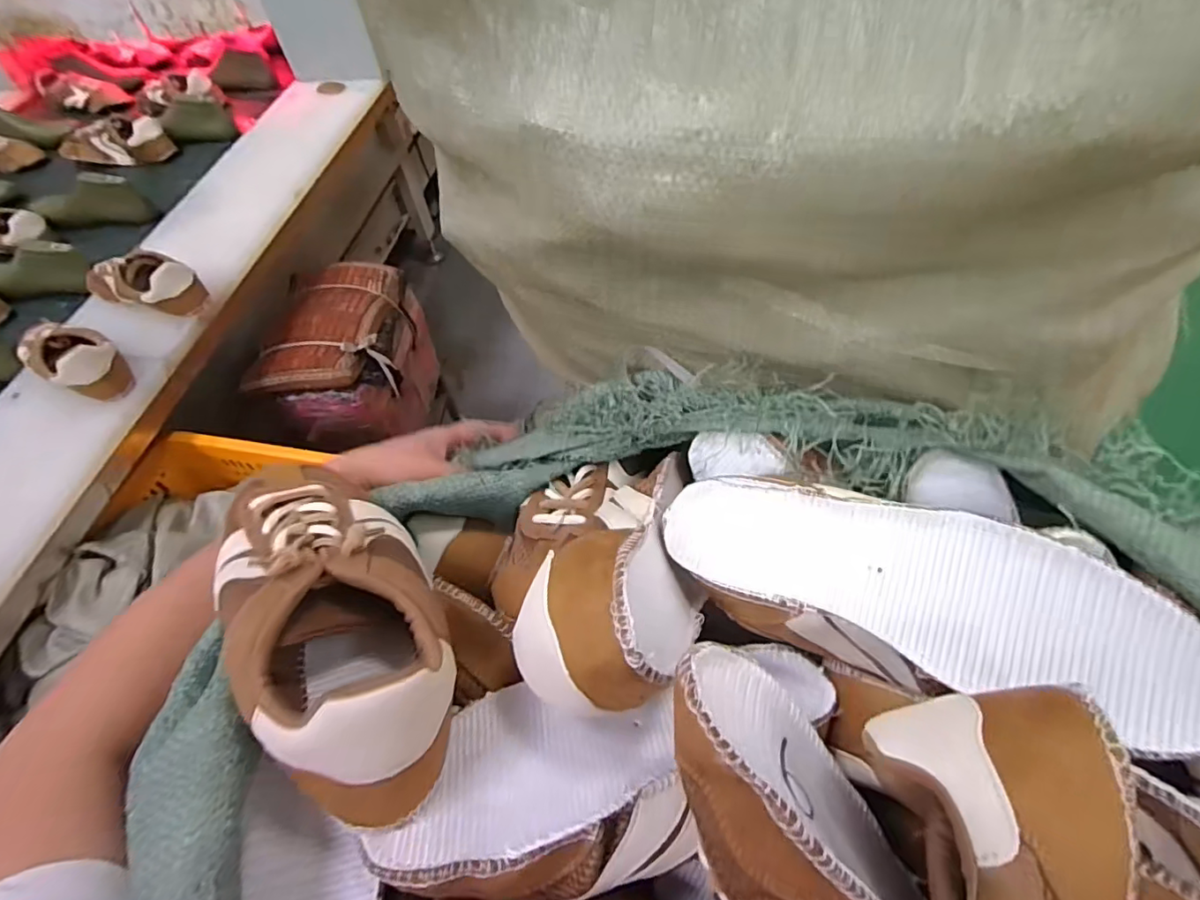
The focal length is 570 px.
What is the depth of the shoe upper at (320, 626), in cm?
28.1
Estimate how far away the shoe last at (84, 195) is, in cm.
115.5
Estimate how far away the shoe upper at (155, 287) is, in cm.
92.7
